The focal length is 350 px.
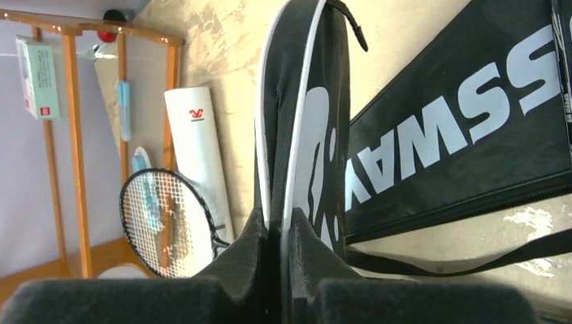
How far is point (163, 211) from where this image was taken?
0.553m

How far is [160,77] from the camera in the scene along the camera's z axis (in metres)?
0.610

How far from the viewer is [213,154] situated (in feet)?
1.706

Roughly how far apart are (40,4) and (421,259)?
25.94 inches

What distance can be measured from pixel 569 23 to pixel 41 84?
0.620 m

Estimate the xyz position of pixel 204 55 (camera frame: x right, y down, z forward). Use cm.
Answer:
(-12.2, -15.9, 53.4)

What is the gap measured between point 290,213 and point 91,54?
85.2cm

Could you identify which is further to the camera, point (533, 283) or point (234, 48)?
point (234, 48)

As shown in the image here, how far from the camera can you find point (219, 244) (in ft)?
1.624

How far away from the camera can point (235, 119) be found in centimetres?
51.4

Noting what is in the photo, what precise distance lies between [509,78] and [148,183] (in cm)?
49.6

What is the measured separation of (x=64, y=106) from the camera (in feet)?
1.786

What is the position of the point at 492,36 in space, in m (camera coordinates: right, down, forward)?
(0.162, -0.098, 0.279)

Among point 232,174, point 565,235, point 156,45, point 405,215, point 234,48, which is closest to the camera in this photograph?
point 565,235

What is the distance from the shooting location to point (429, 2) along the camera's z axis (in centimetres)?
31.5

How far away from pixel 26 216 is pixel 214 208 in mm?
455

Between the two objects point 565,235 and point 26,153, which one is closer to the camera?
point 565,235

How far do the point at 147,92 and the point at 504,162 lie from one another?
571 mm

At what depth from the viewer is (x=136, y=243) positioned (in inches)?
24.10

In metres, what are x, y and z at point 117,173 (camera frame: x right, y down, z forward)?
(-0.392, 0.027, 0.812)

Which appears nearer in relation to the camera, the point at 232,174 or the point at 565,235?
the point at 565,235

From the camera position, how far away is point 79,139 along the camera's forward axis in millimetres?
526

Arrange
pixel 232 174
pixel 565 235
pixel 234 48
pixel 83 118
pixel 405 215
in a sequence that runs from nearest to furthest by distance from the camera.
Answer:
1. pixel 565 235
2. pixel 405 215
3. pixel 234 48
4. pixel 232 174
5. pixel 83 118
